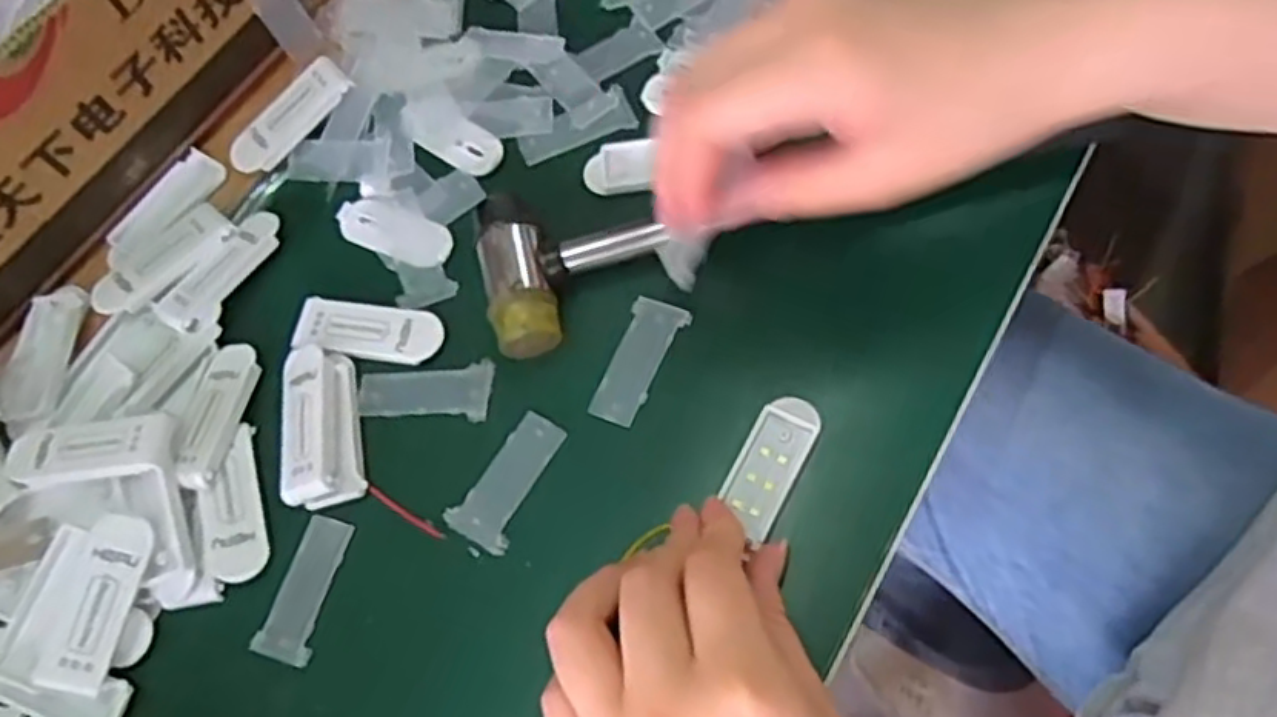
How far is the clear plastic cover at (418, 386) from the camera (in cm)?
33.8
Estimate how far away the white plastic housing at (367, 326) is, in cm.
34.6
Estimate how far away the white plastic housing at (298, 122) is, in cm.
38.6
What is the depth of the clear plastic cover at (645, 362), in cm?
33.3
